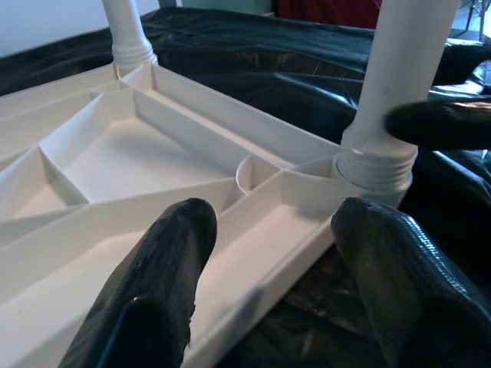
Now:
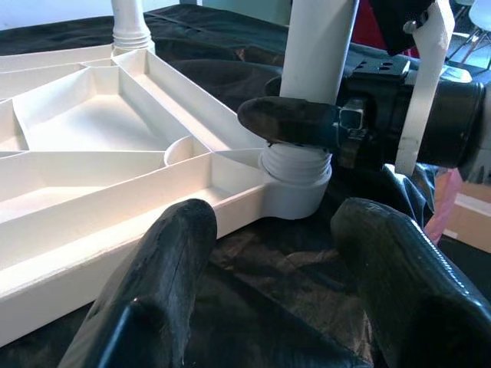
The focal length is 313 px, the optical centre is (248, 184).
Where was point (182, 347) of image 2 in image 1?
on the gripper
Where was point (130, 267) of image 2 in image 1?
on the gripper
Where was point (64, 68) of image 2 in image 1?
[75, 98]
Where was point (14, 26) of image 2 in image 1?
out of view
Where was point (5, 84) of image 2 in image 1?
[17, 127]
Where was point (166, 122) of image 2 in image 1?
[212, 142]
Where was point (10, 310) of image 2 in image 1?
out of view
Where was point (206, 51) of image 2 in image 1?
[210, 57]
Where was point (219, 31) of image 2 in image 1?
[212, 33]
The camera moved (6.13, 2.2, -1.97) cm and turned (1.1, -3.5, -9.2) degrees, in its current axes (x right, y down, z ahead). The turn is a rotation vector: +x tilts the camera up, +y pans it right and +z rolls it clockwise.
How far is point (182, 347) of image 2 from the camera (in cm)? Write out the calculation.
In image 1: it moves with the camera, so can't triangulate
Estimated depth ≈ 7.2 cm
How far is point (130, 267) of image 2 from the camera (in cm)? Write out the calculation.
In image 1: it moves with the camera, so can't triangulate
Estimated depth ≈ 6.4 cm
